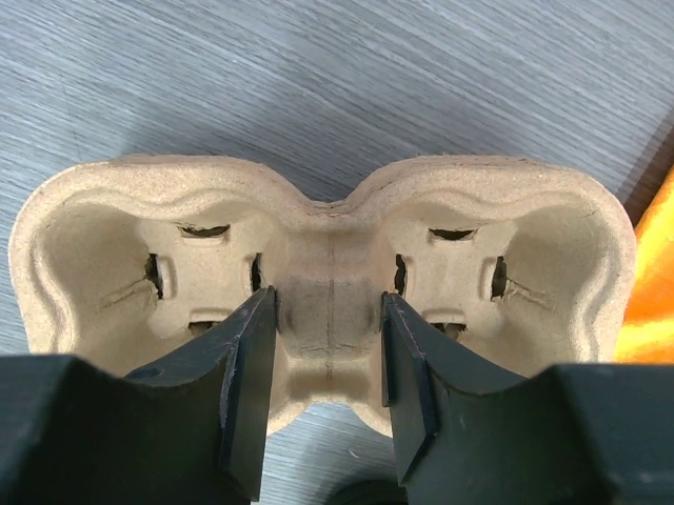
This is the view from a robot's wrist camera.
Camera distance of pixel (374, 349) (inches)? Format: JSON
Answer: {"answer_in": 5.8}
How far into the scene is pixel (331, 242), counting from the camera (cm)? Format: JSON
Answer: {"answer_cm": 13.9}
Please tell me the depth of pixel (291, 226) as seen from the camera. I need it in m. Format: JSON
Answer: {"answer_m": 0.137}
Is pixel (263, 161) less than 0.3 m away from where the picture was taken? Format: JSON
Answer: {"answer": true}
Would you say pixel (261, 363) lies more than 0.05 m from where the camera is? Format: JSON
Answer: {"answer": true}
